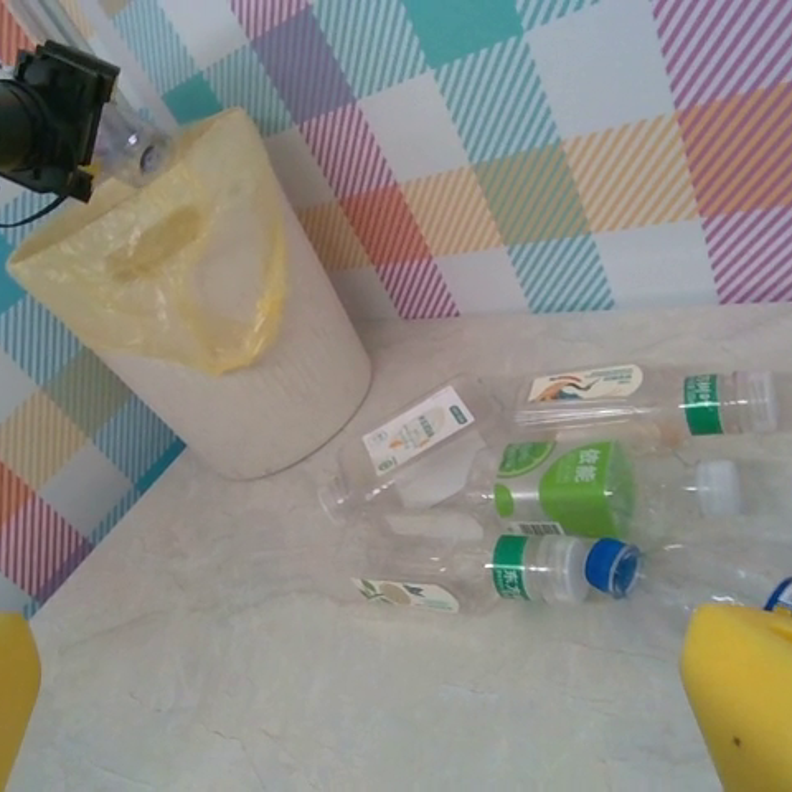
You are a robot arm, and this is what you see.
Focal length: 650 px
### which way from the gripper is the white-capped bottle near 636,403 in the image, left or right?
right

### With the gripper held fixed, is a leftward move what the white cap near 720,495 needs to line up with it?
yes

